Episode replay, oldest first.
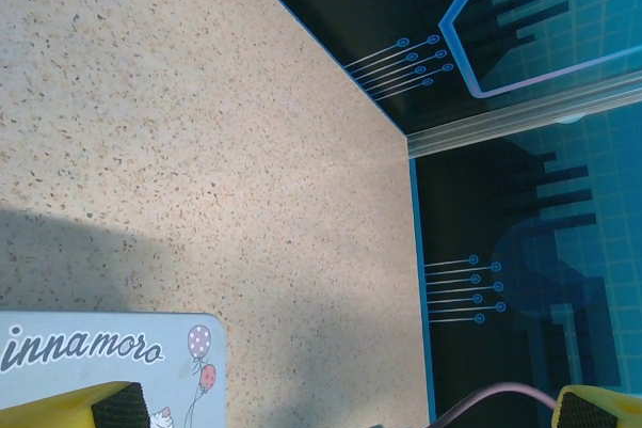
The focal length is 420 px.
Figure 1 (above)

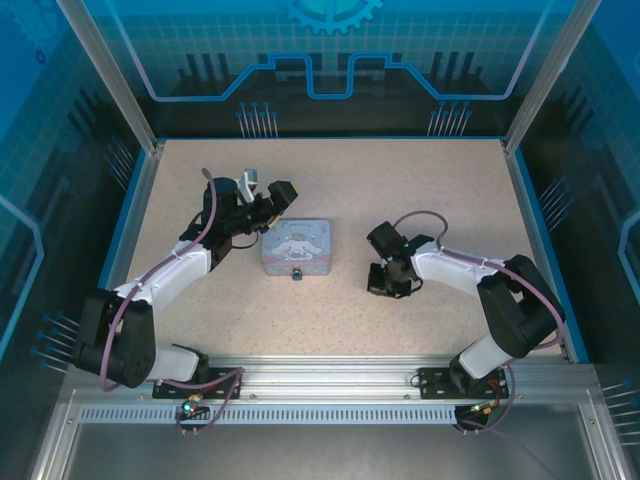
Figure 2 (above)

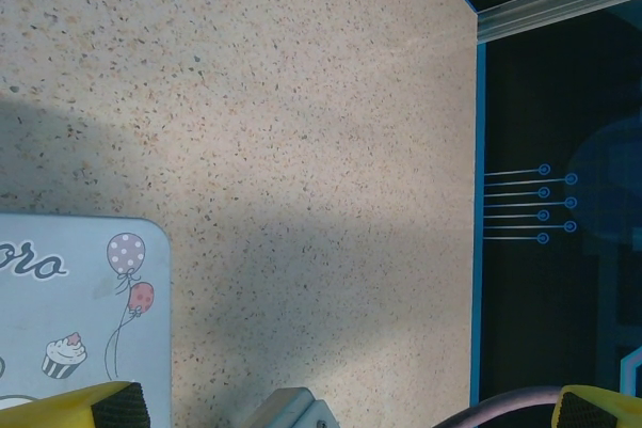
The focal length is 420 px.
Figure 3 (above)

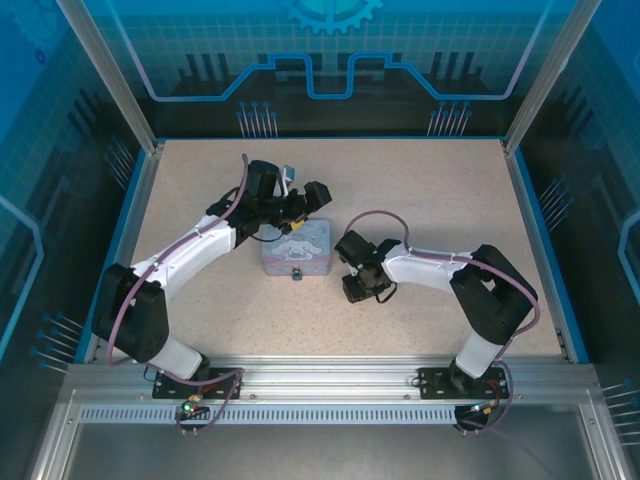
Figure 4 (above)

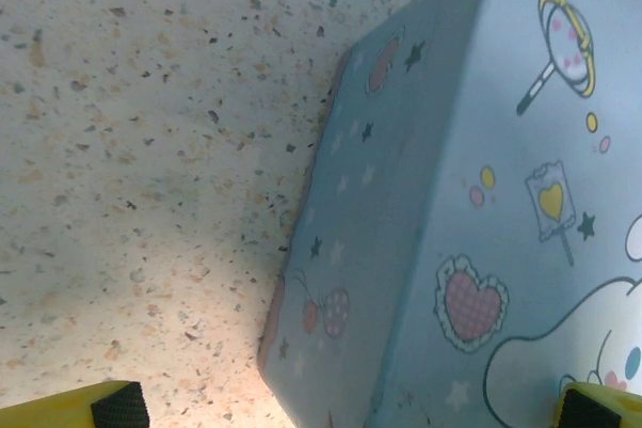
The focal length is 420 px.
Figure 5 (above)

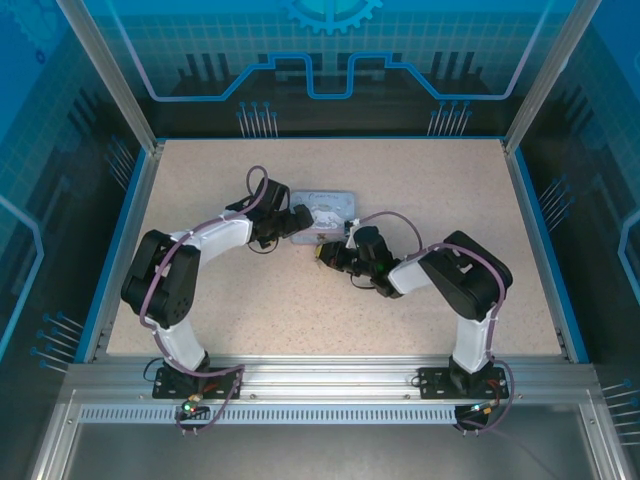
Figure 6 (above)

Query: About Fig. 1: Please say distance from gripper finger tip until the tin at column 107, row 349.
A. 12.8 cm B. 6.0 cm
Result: A
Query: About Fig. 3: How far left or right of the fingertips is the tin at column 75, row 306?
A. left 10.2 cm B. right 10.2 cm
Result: A
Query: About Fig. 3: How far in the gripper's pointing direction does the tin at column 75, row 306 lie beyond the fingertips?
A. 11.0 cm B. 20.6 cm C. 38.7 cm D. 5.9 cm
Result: D
